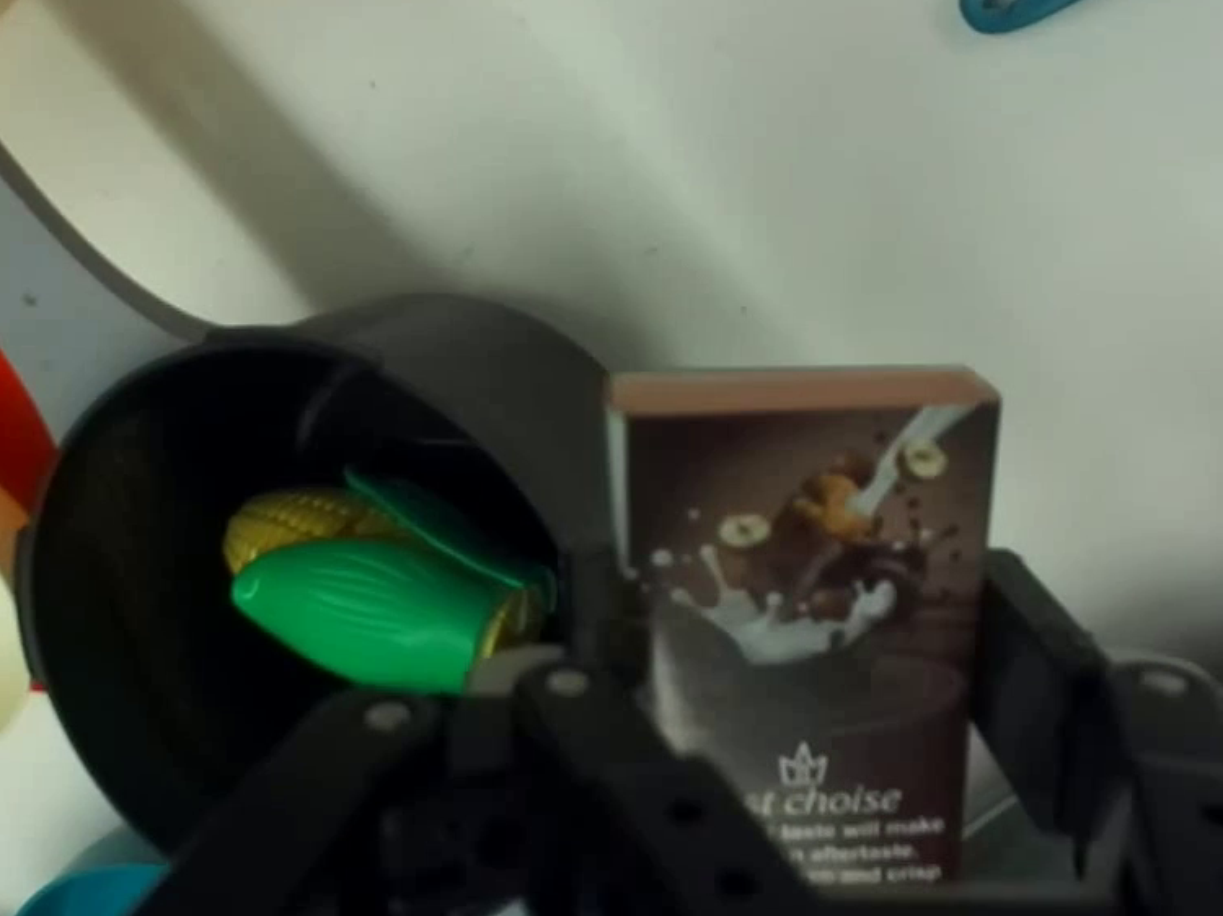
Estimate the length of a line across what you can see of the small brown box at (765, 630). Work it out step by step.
Real size ≈ 4.0 cm
Opposite edges: (653, 630), (974, 630)
Apparent size = 974 − 653 = 321 px
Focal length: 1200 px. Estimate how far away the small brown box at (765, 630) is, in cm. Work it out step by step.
Depth = focal length × real size ÷ apparent size = 1200 × 4.0 ÷ 321 = 15.0 cm
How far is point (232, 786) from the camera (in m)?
0.260
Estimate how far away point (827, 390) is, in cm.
14.8
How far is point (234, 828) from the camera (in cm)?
10.1
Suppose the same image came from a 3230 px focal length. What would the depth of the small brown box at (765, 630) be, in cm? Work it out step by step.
Depth = focal length × real size ÷ apparent size = 3230 × 4.0 ÷ 321 = 40.2 cm
